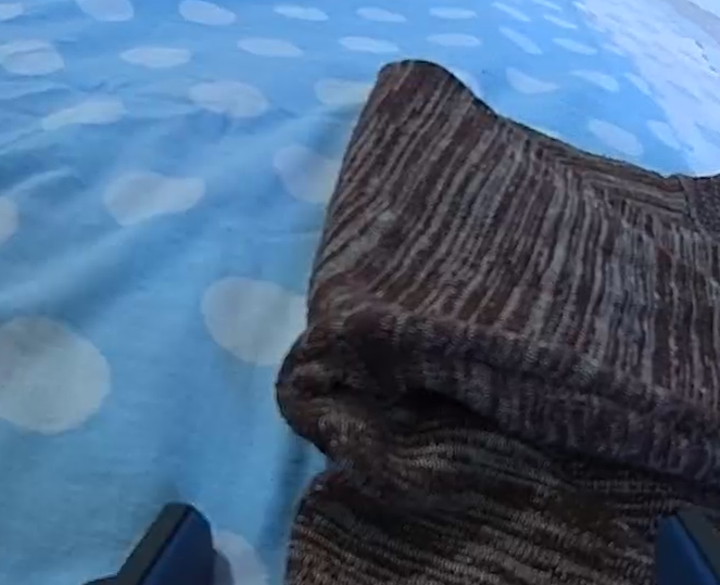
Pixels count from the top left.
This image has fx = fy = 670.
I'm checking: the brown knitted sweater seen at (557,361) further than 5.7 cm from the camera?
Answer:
yes
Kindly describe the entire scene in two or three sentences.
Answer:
A brown and grey knitted garment lies folded on a light blue fabric surface patterned with white spots. The garment occupies much of the right side of the view, and the fabric beneath it is slightly wrinkled. Two dark gripper tips are visible along the bottom edge.
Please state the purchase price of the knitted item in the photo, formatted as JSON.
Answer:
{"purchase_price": null, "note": "The price cannot be determined from the photo."}
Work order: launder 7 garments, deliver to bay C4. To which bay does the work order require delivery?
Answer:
The work order requires delivery to bay C4.
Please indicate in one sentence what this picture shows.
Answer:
The picture shows a streaked brown knitted textile resting on blue fabric with white dots, viewed from just above a gripper.
